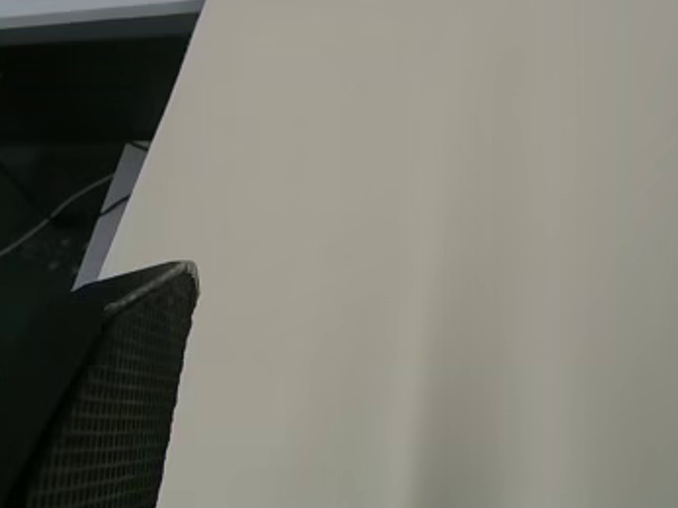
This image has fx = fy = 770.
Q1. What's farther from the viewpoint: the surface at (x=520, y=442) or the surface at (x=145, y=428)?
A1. the surface at (x=520, y=442)

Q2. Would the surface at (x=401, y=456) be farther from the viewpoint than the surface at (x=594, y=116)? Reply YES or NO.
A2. NO

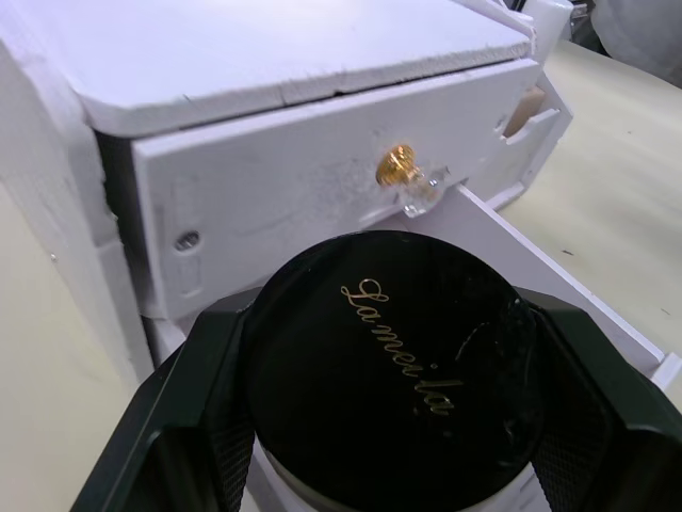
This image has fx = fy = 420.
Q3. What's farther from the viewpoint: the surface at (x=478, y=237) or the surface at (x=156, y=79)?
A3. the surface at (x=478, y=237)

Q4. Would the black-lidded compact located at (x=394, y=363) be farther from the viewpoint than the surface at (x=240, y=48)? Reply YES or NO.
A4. NO

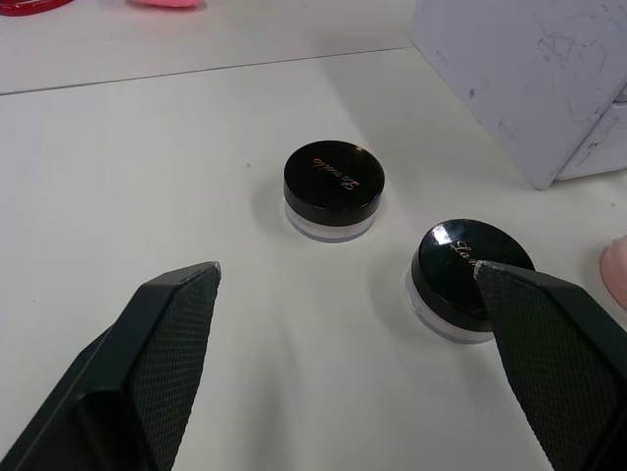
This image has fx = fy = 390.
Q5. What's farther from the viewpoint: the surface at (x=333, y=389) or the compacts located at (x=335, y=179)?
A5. the compacts located at (x=335, y=179)

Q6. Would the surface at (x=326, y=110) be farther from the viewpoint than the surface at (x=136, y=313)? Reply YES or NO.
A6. YES

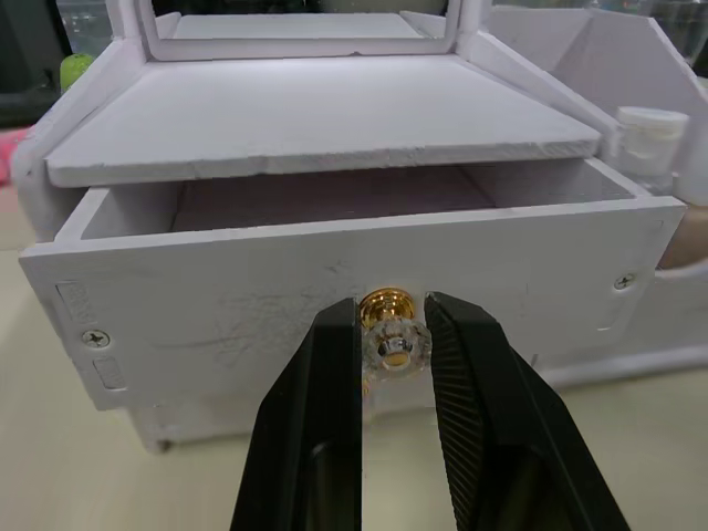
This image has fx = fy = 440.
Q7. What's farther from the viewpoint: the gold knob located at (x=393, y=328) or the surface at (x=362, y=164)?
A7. the surface at (x=362, y=164)

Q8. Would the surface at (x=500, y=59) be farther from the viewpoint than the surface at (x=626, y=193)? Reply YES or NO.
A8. YES

